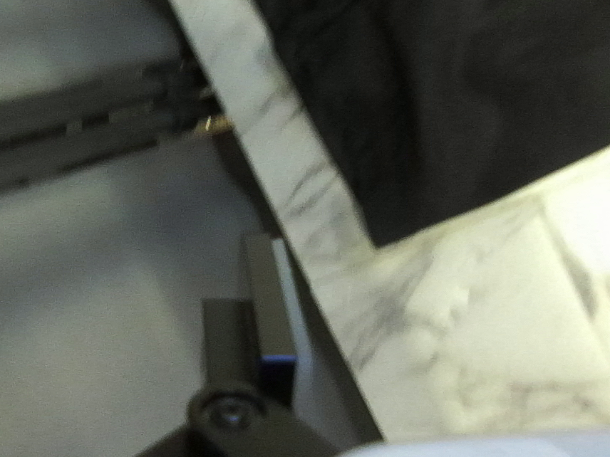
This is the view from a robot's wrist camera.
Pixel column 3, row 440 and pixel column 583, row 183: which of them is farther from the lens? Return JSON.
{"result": "pixel column 583, row 183"}
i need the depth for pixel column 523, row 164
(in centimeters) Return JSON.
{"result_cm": 45.6}
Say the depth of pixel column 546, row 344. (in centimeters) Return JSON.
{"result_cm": 48.4}
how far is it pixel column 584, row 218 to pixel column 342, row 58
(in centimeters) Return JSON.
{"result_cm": 16.5}
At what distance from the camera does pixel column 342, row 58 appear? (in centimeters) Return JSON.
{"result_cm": 48.0}
